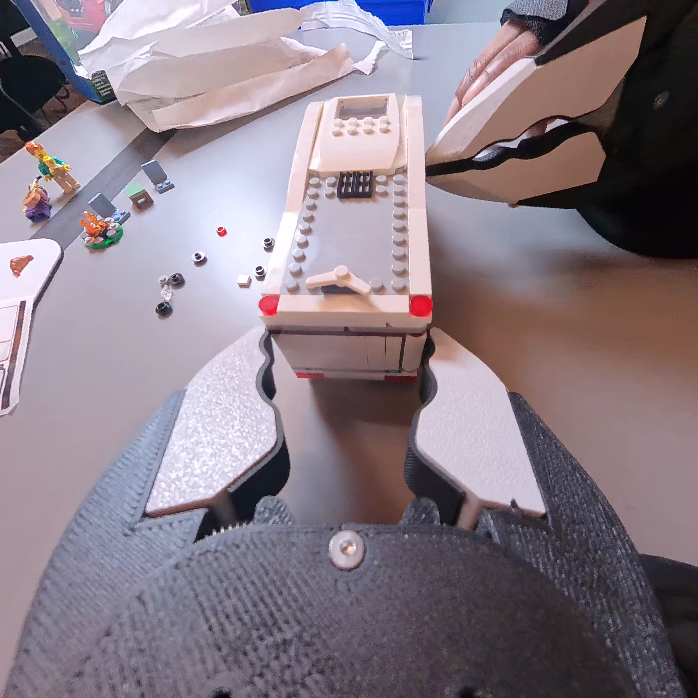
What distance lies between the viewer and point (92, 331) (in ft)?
0.690

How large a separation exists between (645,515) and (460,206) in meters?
0.225

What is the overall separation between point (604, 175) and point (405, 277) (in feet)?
0.472

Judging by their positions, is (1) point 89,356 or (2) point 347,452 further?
(1) point 89,356

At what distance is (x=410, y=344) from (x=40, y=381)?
0.793 feet

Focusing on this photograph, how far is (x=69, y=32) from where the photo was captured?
35.0 centimetres

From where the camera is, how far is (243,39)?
334mm

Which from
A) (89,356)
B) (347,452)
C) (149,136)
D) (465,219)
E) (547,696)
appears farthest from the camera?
(149,136)

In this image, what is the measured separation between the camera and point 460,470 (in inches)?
2.64

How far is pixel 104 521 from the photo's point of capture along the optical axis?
5.7 cm

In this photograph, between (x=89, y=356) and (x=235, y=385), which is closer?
(x=235, y=385)

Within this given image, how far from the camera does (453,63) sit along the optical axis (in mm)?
368

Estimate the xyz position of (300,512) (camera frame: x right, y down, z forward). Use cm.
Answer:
(-2.4, 8.1, 14.4)

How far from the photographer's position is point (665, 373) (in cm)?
16.1

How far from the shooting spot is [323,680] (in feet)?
0.123

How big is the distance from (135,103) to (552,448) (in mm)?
566

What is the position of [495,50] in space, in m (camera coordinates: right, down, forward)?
(0.076, -0.155, 0.152)

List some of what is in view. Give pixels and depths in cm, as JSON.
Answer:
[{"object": "white brick-built camper van", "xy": [351, 234], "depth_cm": 12.3}, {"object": "grey table", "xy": [529, 340], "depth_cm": 17.8}]
